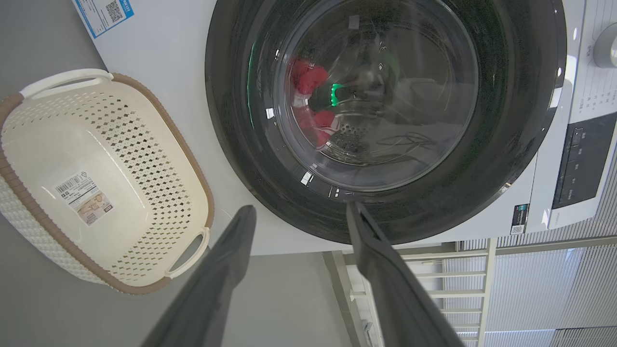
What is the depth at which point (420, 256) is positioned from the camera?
1.42 m

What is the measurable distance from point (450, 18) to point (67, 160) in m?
0.59

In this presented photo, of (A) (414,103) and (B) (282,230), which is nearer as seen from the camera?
(A) (414,103)

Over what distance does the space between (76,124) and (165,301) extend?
0.36m

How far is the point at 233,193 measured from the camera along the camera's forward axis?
0.48 meters

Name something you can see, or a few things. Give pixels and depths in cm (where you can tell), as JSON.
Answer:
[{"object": "door", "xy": [506, 144], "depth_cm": 30.3}, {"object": "control panel", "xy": [578, 158]}, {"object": "clothes", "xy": [311, 79], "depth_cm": 43.8}]

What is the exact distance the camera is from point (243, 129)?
366 mm

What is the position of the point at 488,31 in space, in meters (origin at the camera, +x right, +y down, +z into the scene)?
(0.218, -0.164, 0.271)

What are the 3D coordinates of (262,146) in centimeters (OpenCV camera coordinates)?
(-7.0, -3.3, 37.8)

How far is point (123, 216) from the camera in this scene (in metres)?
0.41

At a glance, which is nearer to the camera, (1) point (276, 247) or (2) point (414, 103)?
(2) point (414, 103)

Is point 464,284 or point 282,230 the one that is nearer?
point 282,230

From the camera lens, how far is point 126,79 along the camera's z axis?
1.086 feet

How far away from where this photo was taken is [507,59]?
27.1cm

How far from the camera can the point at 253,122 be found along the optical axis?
0.36 m

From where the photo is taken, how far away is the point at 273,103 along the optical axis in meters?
0.38

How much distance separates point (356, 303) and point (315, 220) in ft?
4.96

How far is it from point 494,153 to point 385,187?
15.7cm
